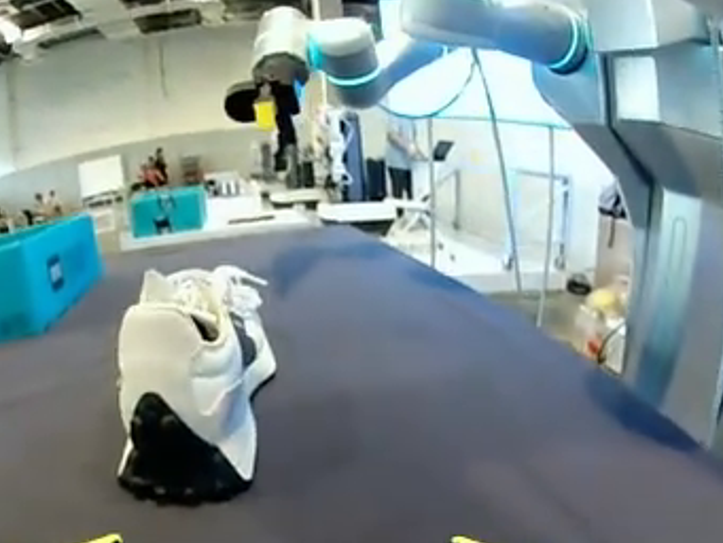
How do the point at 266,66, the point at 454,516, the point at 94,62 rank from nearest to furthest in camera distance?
the point at 454,516 → the point at 266,66 → the point at 94,62

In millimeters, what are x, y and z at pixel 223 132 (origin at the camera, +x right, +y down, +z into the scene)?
(-1958, -2166, 6331)

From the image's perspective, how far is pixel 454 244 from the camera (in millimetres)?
4290

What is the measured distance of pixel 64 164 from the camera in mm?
5613

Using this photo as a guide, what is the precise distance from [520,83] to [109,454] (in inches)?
93.75

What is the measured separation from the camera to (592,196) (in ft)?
10.404

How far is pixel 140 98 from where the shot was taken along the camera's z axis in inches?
240.19

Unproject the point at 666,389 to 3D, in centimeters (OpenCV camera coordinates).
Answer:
(51.1, 15.3, 59.8)

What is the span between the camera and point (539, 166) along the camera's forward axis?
333.5 centimetres

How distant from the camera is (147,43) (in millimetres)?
5963

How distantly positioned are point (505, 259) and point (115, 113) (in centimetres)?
597.9

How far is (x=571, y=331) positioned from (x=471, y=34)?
2444 mm

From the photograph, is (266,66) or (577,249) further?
(577,249)

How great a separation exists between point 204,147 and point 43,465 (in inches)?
263.32

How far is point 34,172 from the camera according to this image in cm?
546.7

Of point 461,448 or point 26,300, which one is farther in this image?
point 26,300

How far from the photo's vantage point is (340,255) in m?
0.913

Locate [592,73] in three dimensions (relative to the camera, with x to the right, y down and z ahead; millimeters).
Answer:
(383, -343, 618)

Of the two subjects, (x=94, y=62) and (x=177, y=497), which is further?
(x=94, y=62)

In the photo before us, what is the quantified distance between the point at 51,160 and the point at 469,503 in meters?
7.653

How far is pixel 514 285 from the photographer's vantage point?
343.1 centimetres

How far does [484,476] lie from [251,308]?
25.2 centimetres

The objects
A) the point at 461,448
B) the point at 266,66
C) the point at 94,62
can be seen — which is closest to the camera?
the point at 461,448
